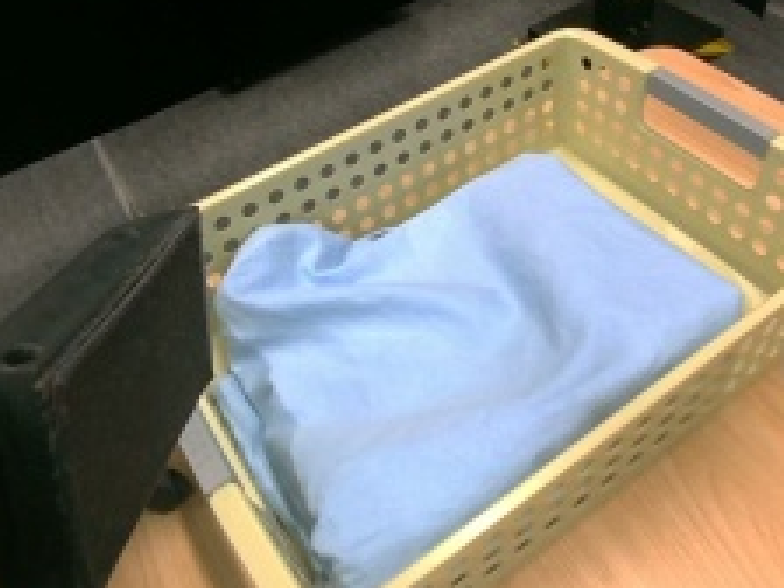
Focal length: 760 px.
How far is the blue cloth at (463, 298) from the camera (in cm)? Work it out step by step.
Real span ≈ 20.3 cm
Endpoints: (250, 459), (600, 197)
Span in pixels = √((600 - 250)² + (459 - 197)²) = 437 px
Distance from the camera = focal length × real span / span in pixels = 760 × 20.3 / 437 = 35.3 cm
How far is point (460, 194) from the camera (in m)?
0.420
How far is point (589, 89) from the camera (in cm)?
45.5
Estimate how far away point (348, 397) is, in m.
0.333
